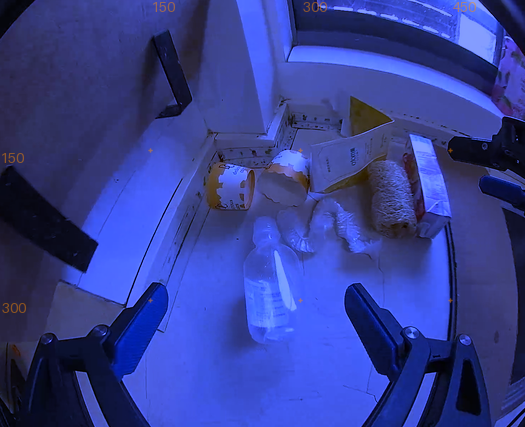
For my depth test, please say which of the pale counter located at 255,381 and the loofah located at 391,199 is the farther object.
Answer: The loofah.
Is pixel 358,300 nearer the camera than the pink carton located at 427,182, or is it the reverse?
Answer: Pixel 358,300.
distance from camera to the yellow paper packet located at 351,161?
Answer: About 21.5 centimetres.
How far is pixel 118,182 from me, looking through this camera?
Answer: About 16.5 centimetres.
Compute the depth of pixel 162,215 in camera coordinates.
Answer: About 23.6 centimetres.
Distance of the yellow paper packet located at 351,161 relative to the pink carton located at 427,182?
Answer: About 9.7 centimetres.
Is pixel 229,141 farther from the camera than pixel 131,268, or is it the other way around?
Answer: Pixel 229,141.
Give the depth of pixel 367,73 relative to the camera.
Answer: About 24.9 centimetres.
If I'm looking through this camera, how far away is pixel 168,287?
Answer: About 23.0 centimetres.
